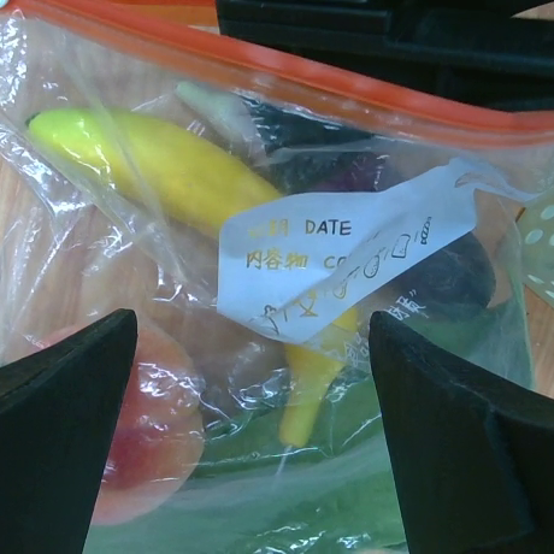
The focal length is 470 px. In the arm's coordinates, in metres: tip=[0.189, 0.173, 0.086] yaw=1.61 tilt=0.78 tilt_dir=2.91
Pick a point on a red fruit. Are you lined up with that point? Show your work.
Red fruit: at (148, 422)
Going straight down, the gripper lands at: (250, 323)
Gap right in the image ≈ -0.032 m
Gap up in the image ≈ -0.035 m
Image right, in the arm's axes = (cos(yaw), sin(yaw)) = (cos(1.61), sin(1.61)) = (-0.039, 0.999)
Image up, in the arm's axes = (-sin(yaw), cos(yaw)) = (-0.999, -0.039)
Move = gap right · image right + gap up · image up = -0.032 · (-0.039, 0.999) + (-0.035) · (-0.999, -0.039) = (0.036, -0.031) m
New position = tip + move = (0.189, 0.173) + (0.036, -0.031) = (0.225, 0.142) m
Length of the move = √(0.036² + (-0.031)²) = 0.048 m
Lined up (within 0.02 m)? 0.048 ≥ 0.02, so no
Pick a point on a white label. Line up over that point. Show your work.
White label: at (347, 259)
Going straight down, the gripper lands at: (250, 323)
Gap right in the image ≈ 0.029 m
Gap up in the image ≈ 0.021 m
Image right, in the arm's axes = (cos(yaw), sin(yaw)) = (cos(1.61), sin(1.61)) = (-0.039, 0.999)
Image up, in the arm's axes = (-sin(yaw), cos(yaw)) = (-0.999, -0.039)
Move = gap right · image right + gap up · image up = 0.029 · (-0.039, 0.999) + 0.021 · (-0.999, -0.039) = (-0.022, 0.028) m
New position = tip + move = (0.189, 0.173) + (-0.022, 0.028) = (0.167, 0.201) m
Length of the move = √((-0.022)² + 0.028²) = 0.036 m
Lined up to begin with (within 0.02 m)? 0.036 ≥ 0.02, so no
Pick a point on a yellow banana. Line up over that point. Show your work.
Yellow banana: at (165, 163)
Going straight down, the gripper lands at: (250, 323)
Gap right in the image ≈ -0.023 m
Gap up in the image ≈ 0.053 m
Image right, in the arm's axes = (cos(yaw), sin(yaw)) = (cos(1.61), sin(1.61)) = (-0.039, 0.999)
Image up, in the arm's axes = (-sin(yaw), cos(yaw)) = (-0.999, -0.039)
Move = gap right · image right + gap up · image up = -0.023 · (-0.039, 0.999) + 0.053 · (-0.999, -0.039) = (-0.052, -0.025) m
New position = tip + move = (0.189, 0.173) + (-0.052, -0.025) = (0.137, 0.148) m
Length of the move = √((-0.052)² + (-0.025)²) = 0.058 m
Lined up to begin with (within 0.02 m)? 0.058 ≥ 0.02, so no
